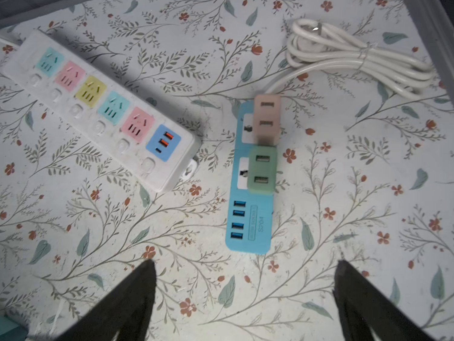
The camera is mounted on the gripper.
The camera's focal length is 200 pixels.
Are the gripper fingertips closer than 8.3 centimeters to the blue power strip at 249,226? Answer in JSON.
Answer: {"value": false}
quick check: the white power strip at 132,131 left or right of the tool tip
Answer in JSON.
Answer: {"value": "left"}
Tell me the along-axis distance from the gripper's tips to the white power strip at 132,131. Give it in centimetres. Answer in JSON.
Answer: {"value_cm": 17.9}
